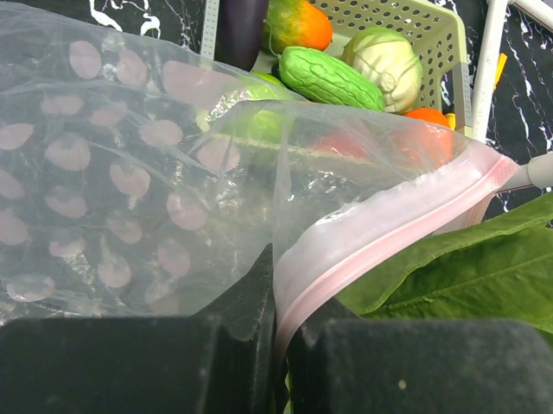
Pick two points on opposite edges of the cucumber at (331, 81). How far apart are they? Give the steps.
True span ≈ 11.4 cm
Edge pixels: (279, 58), (384, 106)
Span in pixels = √((384 − 279)² + (106 − 58)²) = 115 px
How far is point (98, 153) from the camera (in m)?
0.331
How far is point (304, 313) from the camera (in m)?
0.083
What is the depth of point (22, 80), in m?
0.330
